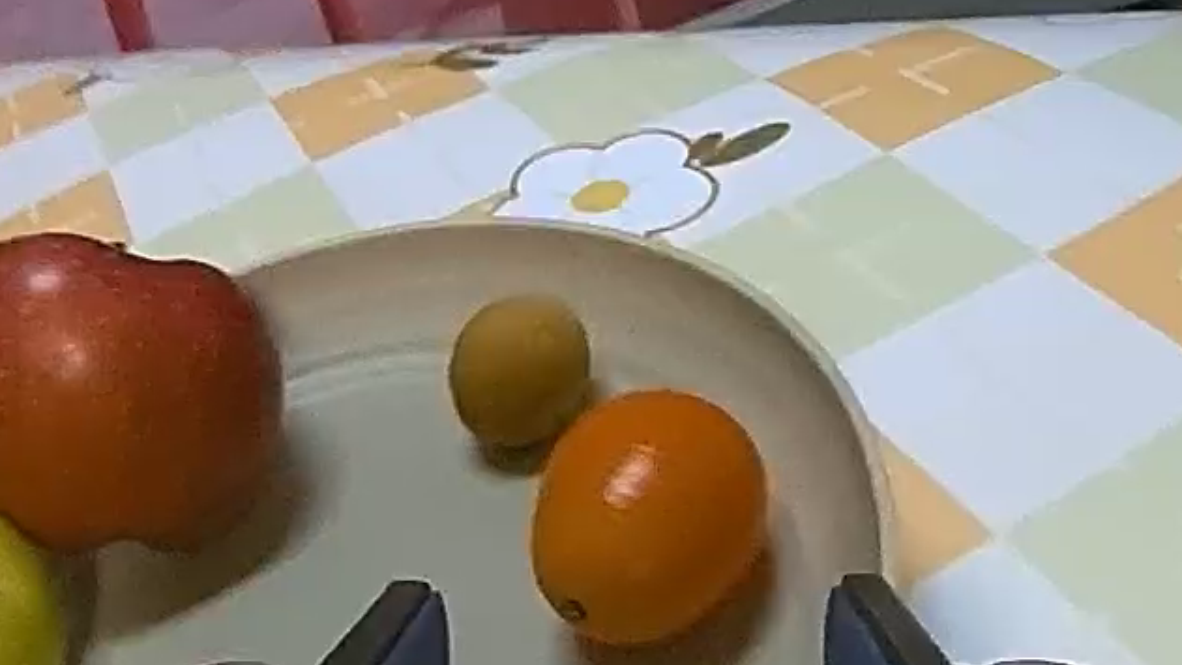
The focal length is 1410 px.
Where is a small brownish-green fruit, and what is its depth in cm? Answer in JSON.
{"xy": [519, 369], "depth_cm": 25.5}
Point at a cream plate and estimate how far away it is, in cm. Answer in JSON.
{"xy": [366, 398], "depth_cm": 28.4}
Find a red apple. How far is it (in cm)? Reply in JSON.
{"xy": [103, 388], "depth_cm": 23.2}
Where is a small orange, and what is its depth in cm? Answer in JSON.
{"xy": [650, 514], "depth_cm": 20.8}
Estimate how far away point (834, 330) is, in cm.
28.0
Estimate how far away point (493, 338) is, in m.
0.26
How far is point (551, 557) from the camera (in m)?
0.21
